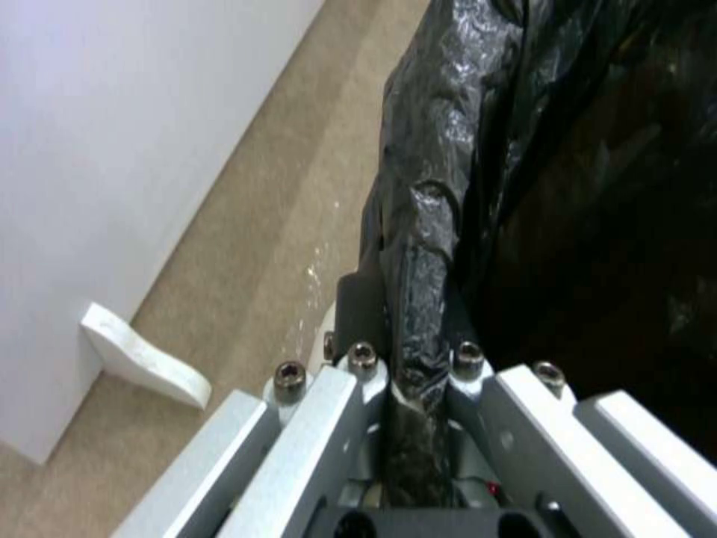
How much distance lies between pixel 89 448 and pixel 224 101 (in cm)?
42.8

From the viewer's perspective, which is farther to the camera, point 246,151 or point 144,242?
point 246,151

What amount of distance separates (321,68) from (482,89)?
0.83 m

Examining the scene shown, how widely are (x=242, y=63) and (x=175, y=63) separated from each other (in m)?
0.19

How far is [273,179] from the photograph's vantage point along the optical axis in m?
0.70

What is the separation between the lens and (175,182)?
0.54m

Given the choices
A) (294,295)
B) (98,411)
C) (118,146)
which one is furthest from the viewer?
(294,295)

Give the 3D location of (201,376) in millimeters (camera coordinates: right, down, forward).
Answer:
(-209, 108, 485)

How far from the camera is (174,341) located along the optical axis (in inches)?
20.79

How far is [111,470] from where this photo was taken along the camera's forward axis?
1.451 feet

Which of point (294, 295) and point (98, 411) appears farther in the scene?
point (294, 295)

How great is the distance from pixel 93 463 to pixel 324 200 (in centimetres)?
46.0

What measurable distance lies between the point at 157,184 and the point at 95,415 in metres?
0.24

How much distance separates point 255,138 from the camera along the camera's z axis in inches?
29.15

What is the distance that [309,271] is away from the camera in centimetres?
62.6

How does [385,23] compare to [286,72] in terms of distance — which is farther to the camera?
[385,23]

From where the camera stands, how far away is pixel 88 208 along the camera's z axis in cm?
38.5

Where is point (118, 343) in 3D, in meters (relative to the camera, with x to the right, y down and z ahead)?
(-0.284, 0.067, 0.429)

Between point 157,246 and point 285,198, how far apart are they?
0.23 metres

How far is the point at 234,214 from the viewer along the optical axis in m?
0.65

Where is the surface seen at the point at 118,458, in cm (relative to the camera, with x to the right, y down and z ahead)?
(-29.8, 17.7, 44.9)

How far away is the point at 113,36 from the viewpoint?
0.36m

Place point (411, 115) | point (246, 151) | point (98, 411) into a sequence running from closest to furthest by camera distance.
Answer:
point (411, 115) < point (98, 411) < point (246, 151)
